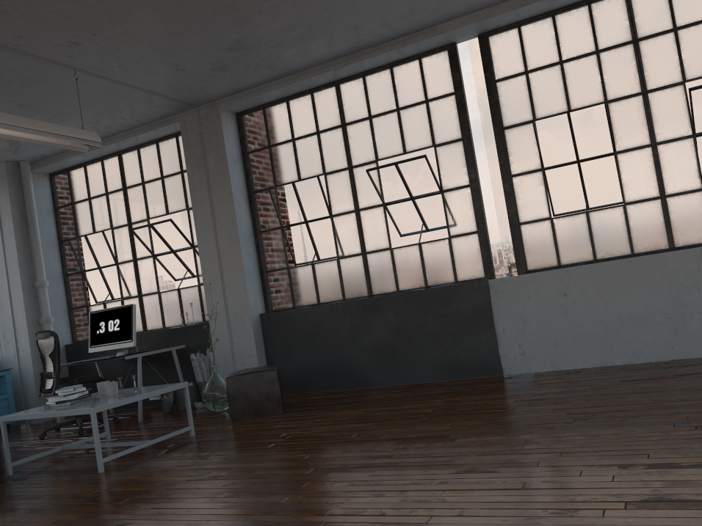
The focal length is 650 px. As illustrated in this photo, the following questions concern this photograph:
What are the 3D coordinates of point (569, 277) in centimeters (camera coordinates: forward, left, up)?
(570, -191, -13)

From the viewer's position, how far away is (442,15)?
5802 millimetres

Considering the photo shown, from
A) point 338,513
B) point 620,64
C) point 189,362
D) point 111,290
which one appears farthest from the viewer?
point 111,290

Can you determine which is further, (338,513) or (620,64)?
(620,64)

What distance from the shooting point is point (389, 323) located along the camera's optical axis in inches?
253

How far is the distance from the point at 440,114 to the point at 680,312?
9.13ft

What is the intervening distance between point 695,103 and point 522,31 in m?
1.64

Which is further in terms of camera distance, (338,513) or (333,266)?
(333,266)

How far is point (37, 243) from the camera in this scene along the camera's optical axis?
8132mm

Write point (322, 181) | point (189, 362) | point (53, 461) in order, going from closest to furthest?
1. point (53, 461)
2. point (189, 362)
3. point (322, 181)

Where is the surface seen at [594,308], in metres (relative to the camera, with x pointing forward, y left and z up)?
(5.62, -2.10, -0.39)

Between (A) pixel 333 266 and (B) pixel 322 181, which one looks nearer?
(A) pixel 333 266

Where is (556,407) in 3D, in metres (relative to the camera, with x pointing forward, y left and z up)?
(4.25, -1.35, -0.95)

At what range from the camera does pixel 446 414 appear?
457 centimetres

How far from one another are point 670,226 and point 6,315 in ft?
24.7

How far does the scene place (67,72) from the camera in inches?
225

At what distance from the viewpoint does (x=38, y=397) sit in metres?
7.91

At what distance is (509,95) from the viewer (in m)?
6.05

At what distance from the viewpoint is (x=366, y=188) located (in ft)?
21.9

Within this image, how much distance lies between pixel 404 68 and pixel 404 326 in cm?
255

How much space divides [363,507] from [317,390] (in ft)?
13.1

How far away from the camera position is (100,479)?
4213mm

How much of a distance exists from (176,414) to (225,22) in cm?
393
